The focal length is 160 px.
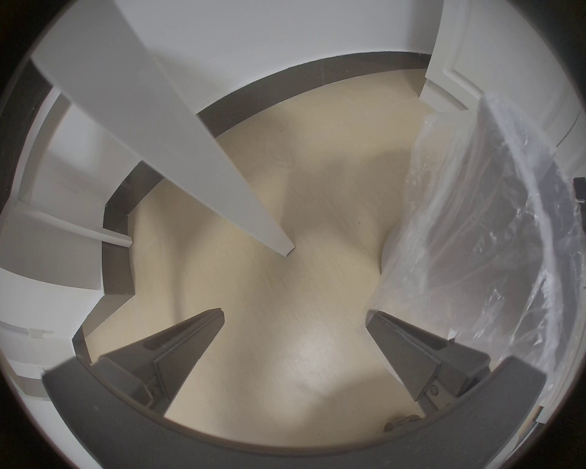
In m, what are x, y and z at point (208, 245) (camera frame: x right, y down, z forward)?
(-0.173, 0.023, 0.301)

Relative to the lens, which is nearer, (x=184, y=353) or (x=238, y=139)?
(x=184, y=353)

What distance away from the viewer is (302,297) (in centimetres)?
24.9

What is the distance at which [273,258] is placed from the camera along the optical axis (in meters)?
0.274

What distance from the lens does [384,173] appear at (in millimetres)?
286

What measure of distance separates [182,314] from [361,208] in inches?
16.53

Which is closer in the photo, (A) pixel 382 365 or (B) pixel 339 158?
(A) pixel 382 365

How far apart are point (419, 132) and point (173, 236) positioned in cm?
68.0

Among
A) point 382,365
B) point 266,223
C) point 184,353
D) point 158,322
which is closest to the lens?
point 184,353

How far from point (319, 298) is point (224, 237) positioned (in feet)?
0.695

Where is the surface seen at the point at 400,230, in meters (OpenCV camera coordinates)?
(0.193, -0.008, 0.250)

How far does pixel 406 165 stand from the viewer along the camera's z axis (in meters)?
0.283

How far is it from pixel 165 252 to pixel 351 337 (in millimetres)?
435

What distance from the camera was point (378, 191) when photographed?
0.277 m

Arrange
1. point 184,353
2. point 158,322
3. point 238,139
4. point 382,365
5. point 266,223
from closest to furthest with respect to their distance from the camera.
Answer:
point 184,353 < point 266,223 < point 382,365 < point 158,322 < point 238,139

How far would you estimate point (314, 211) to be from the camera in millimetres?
286

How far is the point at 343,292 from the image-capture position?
241 millimetres

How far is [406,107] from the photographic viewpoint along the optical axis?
1.081 ft

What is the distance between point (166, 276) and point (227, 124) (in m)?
0.435

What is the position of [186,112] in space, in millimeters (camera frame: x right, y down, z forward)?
(-38, -44, 41)

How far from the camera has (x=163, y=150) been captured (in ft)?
0.147

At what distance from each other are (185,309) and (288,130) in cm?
47.9

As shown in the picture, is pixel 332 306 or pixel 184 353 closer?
pixel 184 353
